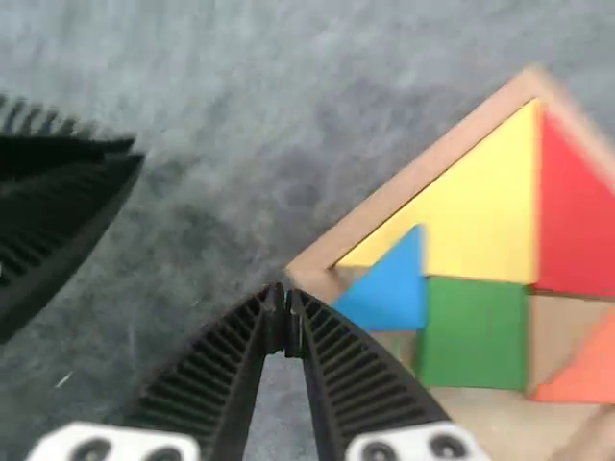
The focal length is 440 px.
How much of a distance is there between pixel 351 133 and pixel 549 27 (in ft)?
0.305

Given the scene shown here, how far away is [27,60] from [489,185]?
174 millimetres

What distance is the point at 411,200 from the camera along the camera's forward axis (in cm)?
15.5

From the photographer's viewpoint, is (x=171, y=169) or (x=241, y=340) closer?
(x=241, y=340)

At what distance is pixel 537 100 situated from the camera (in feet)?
0.534

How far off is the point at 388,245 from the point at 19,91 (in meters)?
0.144

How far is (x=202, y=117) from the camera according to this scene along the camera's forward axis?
16.1cm

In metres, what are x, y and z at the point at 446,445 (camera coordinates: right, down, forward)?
(0.025, 0.038, 0.076)

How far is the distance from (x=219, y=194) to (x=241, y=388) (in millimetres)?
81

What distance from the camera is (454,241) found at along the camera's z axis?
0.506 feet

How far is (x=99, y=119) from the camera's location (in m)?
0.159

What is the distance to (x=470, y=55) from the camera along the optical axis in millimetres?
171

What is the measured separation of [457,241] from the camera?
0.154 m

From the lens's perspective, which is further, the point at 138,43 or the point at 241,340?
the point at 138,43

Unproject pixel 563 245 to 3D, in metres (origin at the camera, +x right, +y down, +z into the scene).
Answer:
(0.093, 0.007, 0.156)

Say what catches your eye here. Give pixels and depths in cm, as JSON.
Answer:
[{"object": "blue triangle", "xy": [384, 289], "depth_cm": 15.0}]

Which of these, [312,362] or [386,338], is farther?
[386,338]

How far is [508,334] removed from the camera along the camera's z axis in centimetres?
15.1
